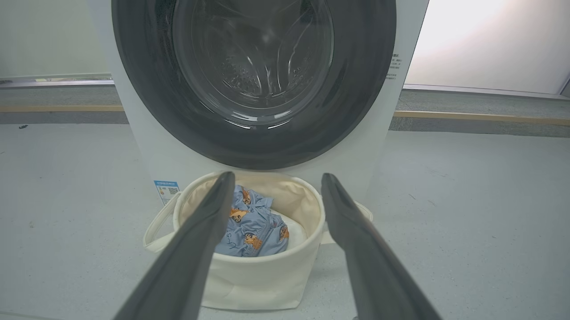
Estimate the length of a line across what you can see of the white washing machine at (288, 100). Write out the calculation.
Actual size ≈ 60.7 cm
Edges: (121, 100), (397, 100)
Size in the image = 397 - 121 = 276 px
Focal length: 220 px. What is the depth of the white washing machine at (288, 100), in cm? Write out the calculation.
Distance = focal length * actual size / size in the image = 220 * 60.7 / 276 = 48.4 cm
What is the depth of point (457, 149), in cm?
109.2
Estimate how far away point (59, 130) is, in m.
1.22
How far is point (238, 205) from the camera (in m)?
0.51
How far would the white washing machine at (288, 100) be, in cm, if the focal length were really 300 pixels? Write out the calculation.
Distance = focal length * actual size / size in the image = 300 * 60.7 / 276 = 66.0 cm
